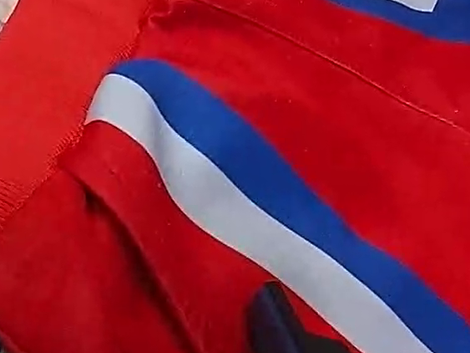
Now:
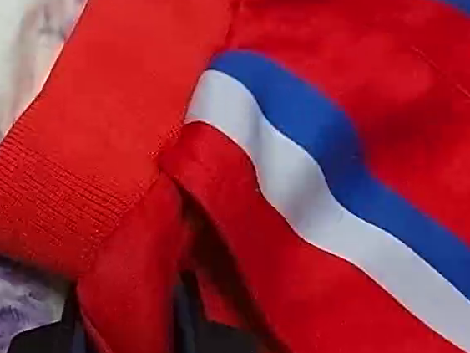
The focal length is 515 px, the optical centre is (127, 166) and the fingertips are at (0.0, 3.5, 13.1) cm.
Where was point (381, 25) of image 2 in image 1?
[318, 43]
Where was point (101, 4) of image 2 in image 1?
[11, 26]
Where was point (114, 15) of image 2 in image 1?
[21, 32]
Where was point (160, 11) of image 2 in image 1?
[65, 25]
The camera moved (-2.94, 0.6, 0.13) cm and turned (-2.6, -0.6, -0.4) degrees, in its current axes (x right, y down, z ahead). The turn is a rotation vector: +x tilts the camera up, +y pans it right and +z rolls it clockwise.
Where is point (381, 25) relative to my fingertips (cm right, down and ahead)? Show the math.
In image 1: (318, 43)
Lens distortion: too large to triangulate
Estimated depth ≈ 18.9 cm
Right of the camera ≈ 10.5 cm
Down from the camera ≈ -5.8 cm
Offset = (right, down, depth) − fingertips = (10.5, -5.8, 18.9) − (0.0, 3.5, 13.1) = (10.5, -9.3, 5.8) cm
Between the fingers? no
